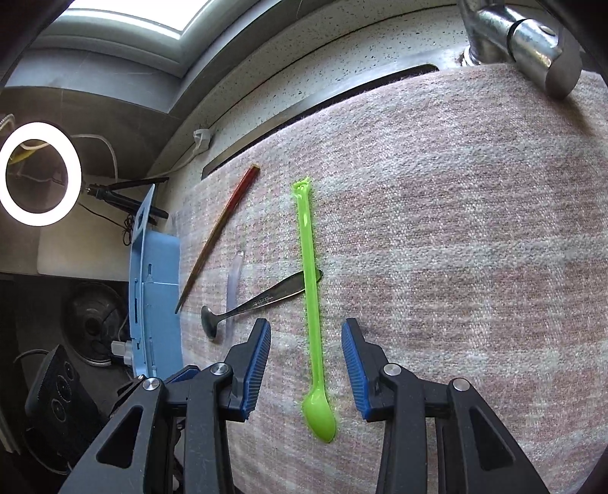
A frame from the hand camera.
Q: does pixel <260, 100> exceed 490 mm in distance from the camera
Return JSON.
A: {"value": false}
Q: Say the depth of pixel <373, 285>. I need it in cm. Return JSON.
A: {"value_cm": 11.5}
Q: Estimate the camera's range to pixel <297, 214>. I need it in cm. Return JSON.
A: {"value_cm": 15.3}
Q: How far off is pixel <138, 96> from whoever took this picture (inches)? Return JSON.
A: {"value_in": 10.0}
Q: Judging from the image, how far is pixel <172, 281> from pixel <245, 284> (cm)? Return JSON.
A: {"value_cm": 16.8}
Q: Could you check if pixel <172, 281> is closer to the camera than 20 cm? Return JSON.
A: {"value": false}
